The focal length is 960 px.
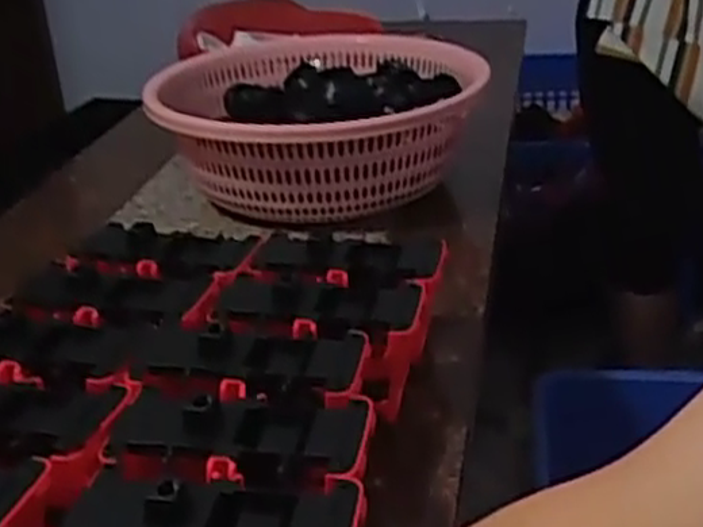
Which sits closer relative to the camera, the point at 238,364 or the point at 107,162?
the point at 238,364

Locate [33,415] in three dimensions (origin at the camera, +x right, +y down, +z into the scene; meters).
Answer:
(-0.197, 0.094, 0.598)

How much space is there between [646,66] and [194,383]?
1012 mm

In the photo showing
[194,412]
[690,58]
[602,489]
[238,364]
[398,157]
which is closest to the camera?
[602,489]

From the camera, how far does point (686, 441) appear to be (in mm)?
271

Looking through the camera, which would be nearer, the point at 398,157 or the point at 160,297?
the point at 160,297

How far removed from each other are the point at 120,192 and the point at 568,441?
2.195ft

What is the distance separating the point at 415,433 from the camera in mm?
737

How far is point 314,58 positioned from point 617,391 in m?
0.59

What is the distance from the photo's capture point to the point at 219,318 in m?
0.70

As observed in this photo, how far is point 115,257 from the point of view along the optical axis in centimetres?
80.3

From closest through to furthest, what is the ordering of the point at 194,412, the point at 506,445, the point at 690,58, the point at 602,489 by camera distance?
the point at 602,489, the point at 194,412, the point at 690,58, the point at 506,445

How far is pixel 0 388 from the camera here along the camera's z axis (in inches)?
24.26

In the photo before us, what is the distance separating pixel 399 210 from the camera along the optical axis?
3.434 feet

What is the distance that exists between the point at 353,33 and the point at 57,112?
1342mm

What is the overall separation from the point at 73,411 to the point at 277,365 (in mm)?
132

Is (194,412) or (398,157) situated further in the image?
(398,157)

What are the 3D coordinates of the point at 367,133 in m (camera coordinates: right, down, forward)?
(0.015, -0.127, 0.935)

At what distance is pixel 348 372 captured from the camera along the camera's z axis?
2.041 ft

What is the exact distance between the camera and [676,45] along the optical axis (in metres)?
1.43

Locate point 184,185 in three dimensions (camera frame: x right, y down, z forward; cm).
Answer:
(-20.3, -9.4, 116.8)

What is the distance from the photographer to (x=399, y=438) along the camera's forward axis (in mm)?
732

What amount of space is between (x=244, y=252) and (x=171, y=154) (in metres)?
0.46
